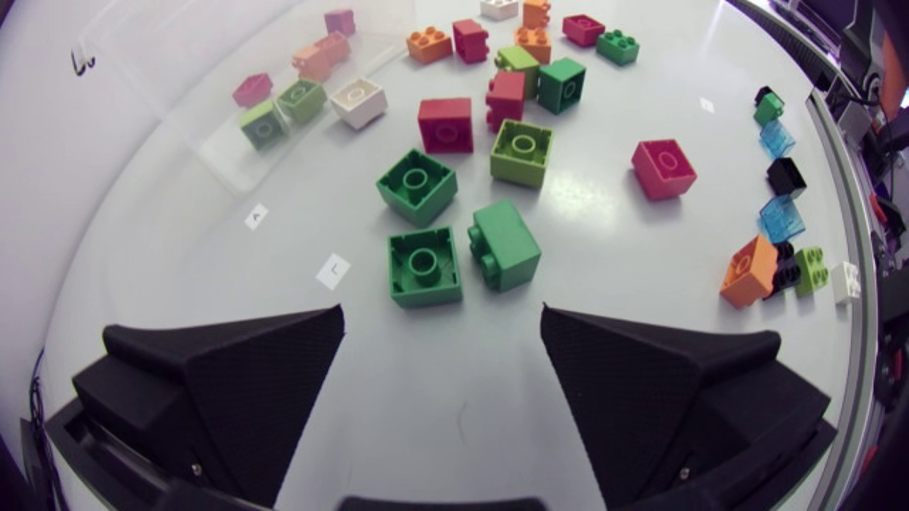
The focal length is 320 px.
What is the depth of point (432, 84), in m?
0.246
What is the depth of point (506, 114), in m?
0.192
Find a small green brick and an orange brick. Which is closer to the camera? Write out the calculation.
Small green brick: pixel (418, 186), depth: about 16.9 cm
Orange brick: pixel (428, 43), depth: about 24.9 cm
Depths: 16.9 < 24.9
Closer to the camera: small green brick
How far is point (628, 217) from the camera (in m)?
0.167
